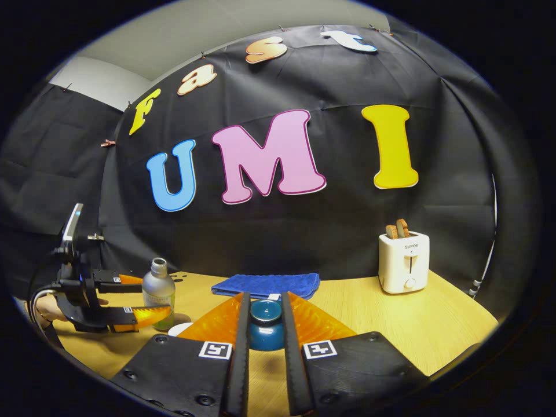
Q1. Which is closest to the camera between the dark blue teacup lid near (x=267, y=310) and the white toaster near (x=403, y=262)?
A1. The dark blue teacup lid.

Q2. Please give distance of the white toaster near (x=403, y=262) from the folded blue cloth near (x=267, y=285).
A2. Approx. 458 mm.

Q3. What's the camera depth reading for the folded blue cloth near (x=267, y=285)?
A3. Approx. 614 mm.

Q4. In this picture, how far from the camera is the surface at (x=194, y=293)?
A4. Approx. 589 mm.

